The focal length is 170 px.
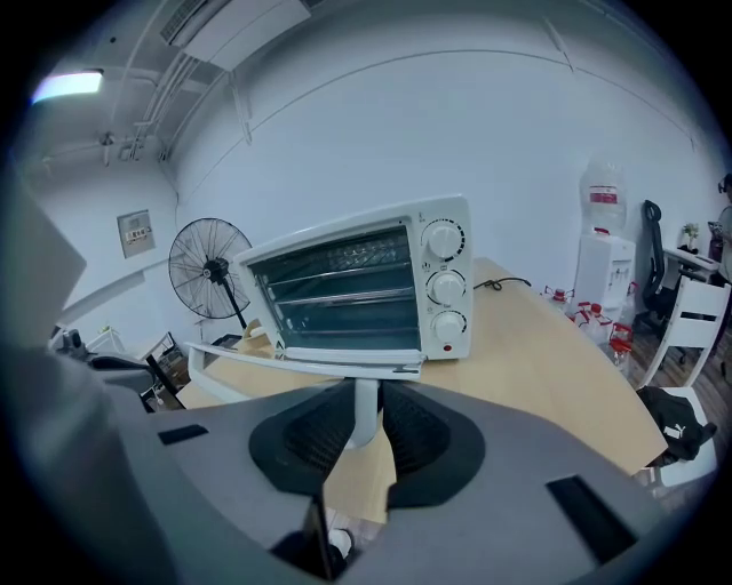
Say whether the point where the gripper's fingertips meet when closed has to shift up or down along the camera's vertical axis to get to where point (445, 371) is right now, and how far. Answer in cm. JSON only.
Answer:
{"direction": "down", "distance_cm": 8.5}

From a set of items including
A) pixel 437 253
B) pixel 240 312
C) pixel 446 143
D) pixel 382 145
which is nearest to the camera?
pixel 437 253

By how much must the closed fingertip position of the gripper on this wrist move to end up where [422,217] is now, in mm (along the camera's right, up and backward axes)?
(73, 147, -88)

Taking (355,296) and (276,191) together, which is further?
(276,191)

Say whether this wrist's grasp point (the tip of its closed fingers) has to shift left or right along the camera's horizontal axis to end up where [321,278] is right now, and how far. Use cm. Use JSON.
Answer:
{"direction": "left", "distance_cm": 7.9}

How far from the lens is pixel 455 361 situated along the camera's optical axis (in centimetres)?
28.8

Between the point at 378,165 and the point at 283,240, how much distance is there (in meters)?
0.987

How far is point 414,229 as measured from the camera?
7.97 inches

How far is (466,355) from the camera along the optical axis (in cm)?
25.6

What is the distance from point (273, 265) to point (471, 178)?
1108 millimetres

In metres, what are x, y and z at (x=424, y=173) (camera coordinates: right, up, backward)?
(0.331, 0.715, -0.863)

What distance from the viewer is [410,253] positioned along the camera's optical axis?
0.730 ft

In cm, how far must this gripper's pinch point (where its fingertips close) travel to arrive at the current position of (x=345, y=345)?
25.7

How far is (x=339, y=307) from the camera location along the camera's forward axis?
333 mm

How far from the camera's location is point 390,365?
0.287 metres

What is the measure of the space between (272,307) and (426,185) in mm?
1024

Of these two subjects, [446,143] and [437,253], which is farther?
[446,143]

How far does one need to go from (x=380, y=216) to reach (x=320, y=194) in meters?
1.111

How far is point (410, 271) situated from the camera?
25.8 cm

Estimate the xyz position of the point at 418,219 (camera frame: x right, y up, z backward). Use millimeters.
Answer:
(60, 91, -197)

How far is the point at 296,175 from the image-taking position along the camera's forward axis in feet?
3.475

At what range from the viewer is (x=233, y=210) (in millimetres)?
1323

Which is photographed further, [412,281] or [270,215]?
[270,215]

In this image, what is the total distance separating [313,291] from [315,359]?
0.144 meters

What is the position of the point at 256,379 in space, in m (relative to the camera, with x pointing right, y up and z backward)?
(-0.248, -0.190, -0.319)

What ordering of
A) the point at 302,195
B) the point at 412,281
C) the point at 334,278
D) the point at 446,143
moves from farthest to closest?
the point at 302,195
the point at 446,143
the point at 334,278
the point at 412,281

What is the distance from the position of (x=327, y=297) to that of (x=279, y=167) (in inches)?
53.97
